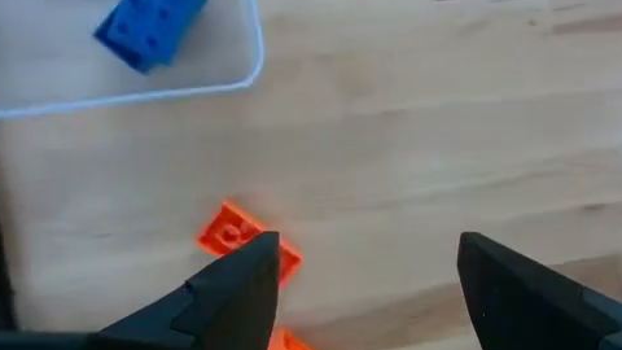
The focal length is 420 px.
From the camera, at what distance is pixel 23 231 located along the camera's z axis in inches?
10.90

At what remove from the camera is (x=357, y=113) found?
29.4 centimetres

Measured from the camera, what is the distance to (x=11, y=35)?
10.66 inches

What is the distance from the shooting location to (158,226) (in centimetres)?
28.6

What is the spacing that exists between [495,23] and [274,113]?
174 millimetres

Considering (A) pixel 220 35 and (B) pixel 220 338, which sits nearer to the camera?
(B) pixel 220 338

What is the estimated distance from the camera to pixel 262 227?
0.923 ft

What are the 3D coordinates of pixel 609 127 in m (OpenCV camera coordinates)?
(0.236, -0.037, 0.314)

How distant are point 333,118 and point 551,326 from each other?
23.5 centimetres

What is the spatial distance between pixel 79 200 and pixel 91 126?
4.8 centimetres

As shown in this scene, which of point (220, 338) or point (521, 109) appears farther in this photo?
point (521, 109)

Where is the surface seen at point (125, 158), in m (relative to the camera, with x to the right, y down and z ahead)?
(-0.120, -0.010, 0.281)

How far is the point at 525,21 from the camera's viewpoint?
30.1 centimetres

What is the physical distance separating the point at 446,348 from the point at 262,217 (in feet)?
0.57

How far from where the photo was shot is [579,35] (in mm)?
307

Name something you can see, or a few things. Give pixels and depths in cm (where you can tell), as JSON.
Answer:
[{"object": "clear bin", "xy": [249, 39]}, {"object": "counter", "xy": [465, 97], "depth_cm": 30.1}]

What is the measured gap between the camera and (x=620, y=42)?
12.21 inches

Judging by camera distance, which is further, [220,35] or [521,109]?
[521,109]
